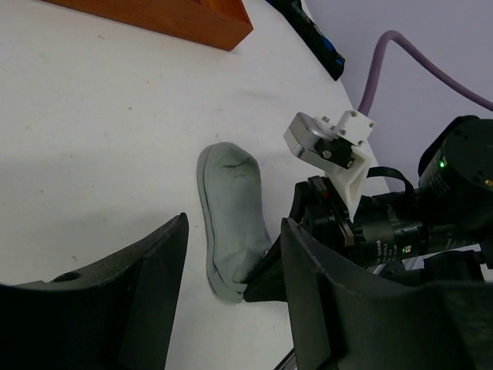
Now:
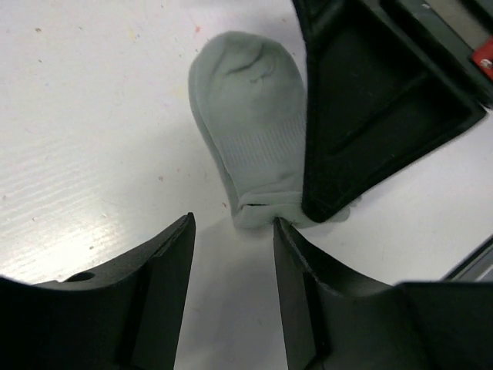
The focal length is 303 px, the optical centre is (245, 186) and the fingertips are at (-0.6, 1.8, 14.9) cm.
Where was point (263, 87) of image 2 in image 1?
[239, 182]
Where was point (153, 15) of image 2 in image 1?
[194, 119]
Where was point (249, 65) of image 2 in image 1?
[235, 165]
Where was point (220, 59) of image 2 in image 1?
[222, 157]
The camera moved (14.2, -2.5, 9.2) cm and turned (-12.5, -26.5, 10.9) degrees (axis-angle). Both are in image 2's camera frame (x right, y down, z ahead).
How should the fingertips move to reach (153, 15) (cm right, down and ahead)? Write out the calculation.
Match in image 1: (194, 119)
Lens distortion: small
Corrected for the turn = (194, 119) rotated by (12.5, 26.5, -10.9) degrees = (318, 40)
Disparity in x = 318 - 153 = 165 px
Pixels from centre = 318 - 245 = 73 px
Depth = (focal length · move right - pixels from centre · move ahead) / disparity = (303 · 14.2 - 73 · 9.2) / 165 = (4302.6 - 671.6) / 165 = 3631 / 165 = 22.0 cm
Right of the camera ≈ -6.8 cm
Down from the camera ≈ -12.6 cm
Offset = (right, down, depth) - fingertips = (-6.8, -12.6, 22.0) - (-0.6, 1.8, 14.9) = (-6.2, -14.4, 7.1) cm
Between the fingers? no
